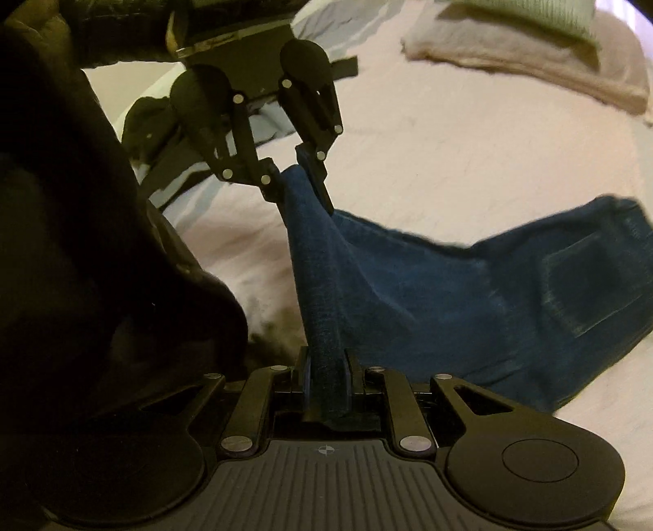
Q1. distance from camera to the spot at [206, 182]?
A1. around 28 in

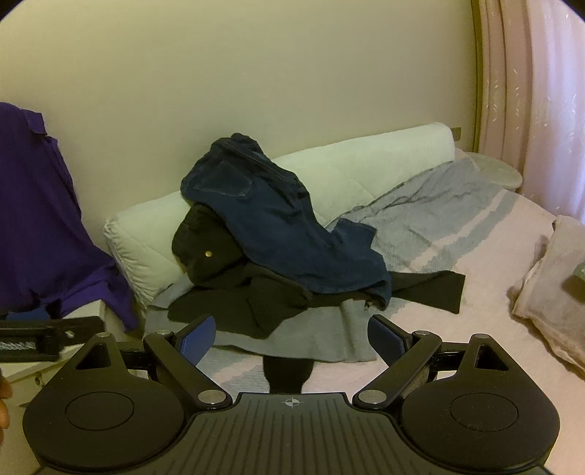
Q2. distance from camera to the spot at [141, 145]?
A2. around 27 in

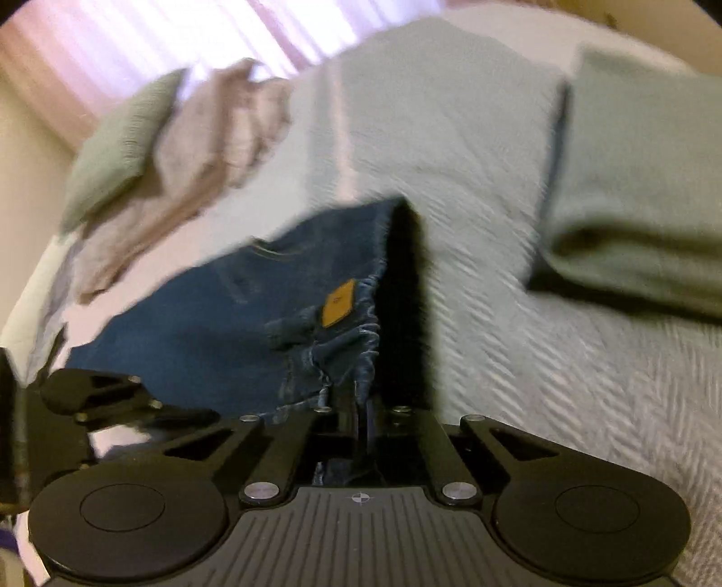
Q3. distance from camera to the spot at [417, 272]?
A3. around 10 in

